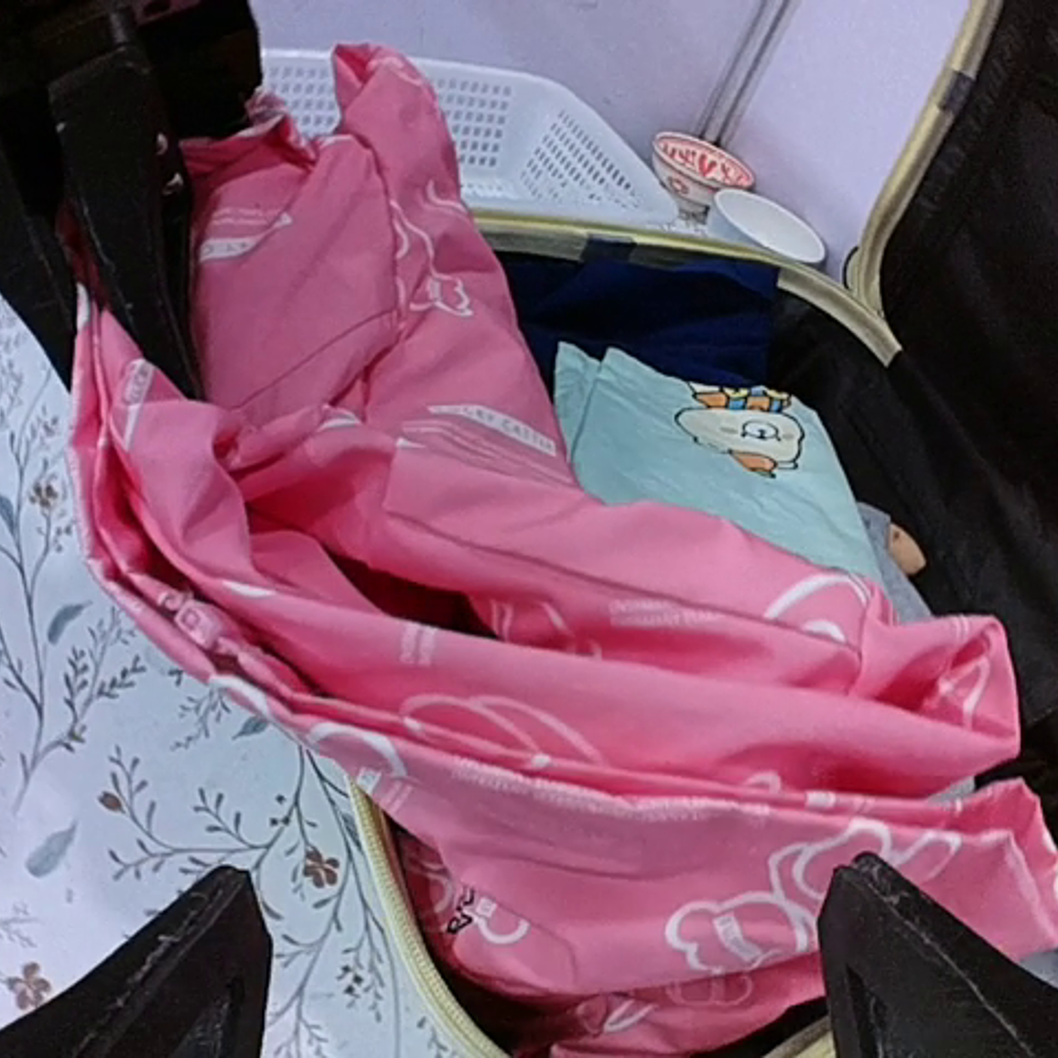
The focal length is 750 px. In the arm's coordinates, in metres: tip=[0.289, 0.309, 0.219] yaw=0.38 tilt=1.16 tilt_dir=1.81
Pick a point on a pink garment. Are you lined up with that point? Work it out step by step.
Pink garment: pixel (686, 717)
Going straight down, the gripper lands at: (428, 971)
Gap right in the picture ≈ 0.023 m
Gap up in the picture ≈ 0.031 m
Picture right, in the arm's axes = (cos(yaw), sin(yaw)) = (cos(0.38), sin(0.38)) = (0.929, 0.371)
Picture up, in the arm's axes = (-sin(yaw), cos(yaw)) = (-0.371, 0.929)
Move = gap right × picture right + gap up × picture up = 0.023 × (0.929, 0.371) + 0.031 × (-0.371, 0.929) = (0.010, 0.037) m
Goal = tip + move = (0.289, 0.309) + (0.010, 0.037) = (0.299, 0.346) m
Length of the move = √(0.010² + 0.037²) = 0.038 m
Lined up (within 0.02 m)? 0.038 ≥ 0.02, so no
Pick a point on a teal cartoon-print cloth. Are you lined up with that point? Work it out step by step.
Teal cartoon-print cloth: pixel (743, 457)
Going straight down, the gripper lands at: (428, 971)
Gap right in the picture ≈ 0.148 m
Gap up in the picture ≈ 0.241 m
Picture right, in the arm's axes = (cos(yaw), sin(yaw)) = (cos(0.38), sin(0.38)) = (0.929, 0.371)
Picture up, in the arm's axes = (-sin(yaw), cos(yaw)) = (-0.371, 0.929)
Move = gap right × picture right + gap up × picture up = 0.148 × (0.929, 0.371) + 0.241 × (-0.371, 0.929) = (0.048, 0.279) m
Goal = tip + move = (0.289, 0.309) + (0.048, 0.279) = (0.337, 0.588) m
Length of the move = √(0.048² + 0.279²) = 0.283 m
Lined up (within 0.02 m)? 0.283 ≥ 0.02, so no
